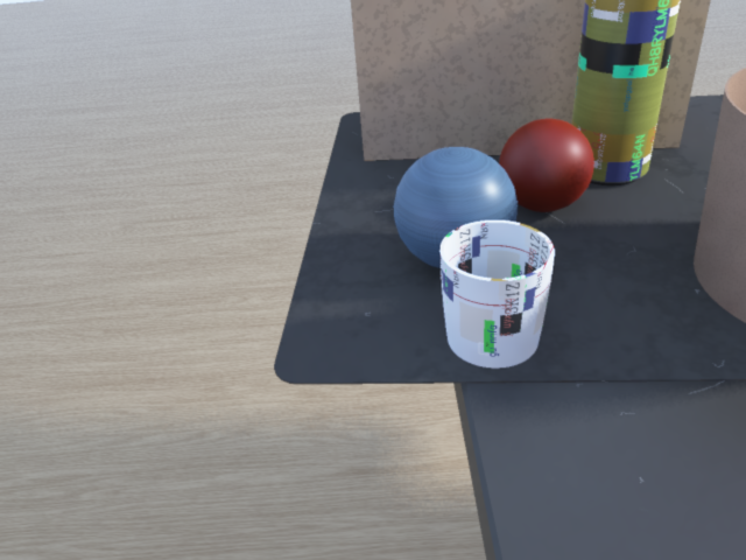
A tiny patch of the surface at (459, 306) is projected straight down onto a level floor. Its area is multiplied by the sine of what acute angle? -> 3°
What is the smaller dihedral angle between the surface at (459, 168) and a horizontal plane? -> 23°
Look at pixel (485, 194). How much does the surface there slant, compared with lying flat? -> 52°
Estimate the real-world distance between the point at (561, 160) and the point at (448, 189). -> 9.0 cm
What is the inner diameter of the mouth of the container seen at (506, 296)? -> 4.6 cm
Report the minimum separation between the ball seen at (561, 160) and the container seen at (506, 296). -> 8.2 cm
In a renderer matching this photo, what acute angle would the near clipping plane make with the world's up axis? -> 35°
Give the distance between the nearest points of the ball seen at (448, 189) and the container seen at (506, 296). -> 1.3 cm
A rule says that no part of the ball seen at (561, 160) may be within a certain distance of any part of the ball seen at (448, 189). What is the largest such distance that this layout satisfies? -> 2.2 cm
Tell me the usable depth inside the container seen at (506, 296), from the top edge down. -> 4.3 cm
